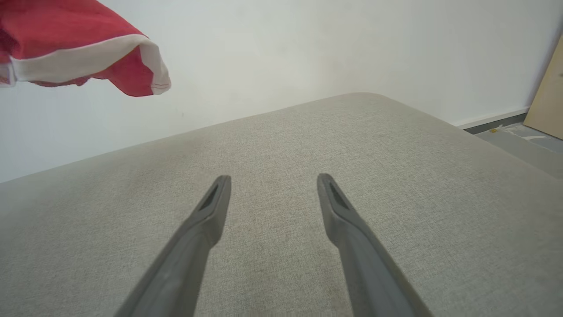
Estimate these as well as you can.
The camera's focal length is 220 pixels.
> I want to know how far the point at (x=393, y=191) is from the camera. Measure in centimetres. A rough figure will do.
22 cm
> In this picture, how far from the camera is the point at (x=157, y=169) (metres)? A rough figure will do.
0.32 m
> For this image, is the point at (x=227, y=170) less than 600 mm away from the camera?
Yep
